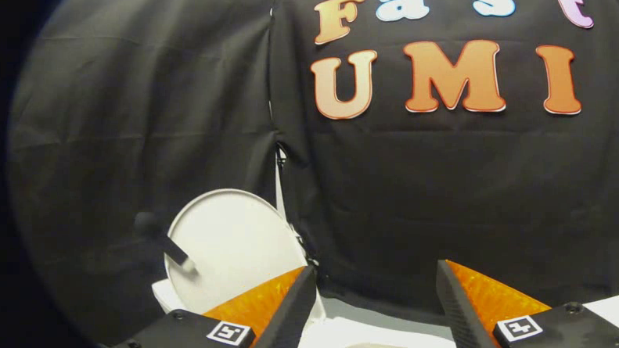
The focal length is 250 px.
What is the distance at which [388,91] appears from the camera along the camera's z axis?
0.92 meters

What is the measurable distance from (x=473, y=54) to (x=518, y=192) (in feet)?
2.04

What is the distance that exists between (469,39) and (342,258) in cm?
135.5

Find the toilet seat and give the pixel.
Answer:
(339,335)

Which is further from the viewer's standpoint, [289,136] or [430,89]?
[289,136]

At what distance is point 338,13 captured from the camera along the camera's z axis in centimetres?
98.8

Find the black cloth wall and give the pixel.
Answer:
(127, 132)

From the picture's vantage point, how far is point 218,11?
0.94 m

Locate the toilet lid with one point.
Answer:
(225, 245)

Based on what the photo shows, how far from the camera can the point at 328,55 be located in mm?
1074

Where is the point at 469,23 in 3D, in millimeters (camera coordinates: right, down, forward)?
(564, -672, 643)

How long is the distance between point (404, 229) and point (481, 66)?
0.83 meters

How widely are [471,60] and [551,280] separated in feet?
3.65

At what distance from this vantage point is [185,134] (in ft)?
3.22

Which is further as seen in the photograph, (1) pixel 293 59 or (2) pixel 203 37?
(1) pixel 293 59

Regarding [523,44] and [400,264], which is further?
[400,264]

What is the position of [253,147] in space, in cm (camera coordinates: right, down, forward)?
(-29.3, -15.1, 128.2)

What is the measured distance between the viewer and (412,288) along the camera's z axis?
104.7 centimetres

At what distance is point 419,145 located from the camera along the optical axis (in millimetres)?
889

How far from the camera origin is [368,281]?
4.017 feet
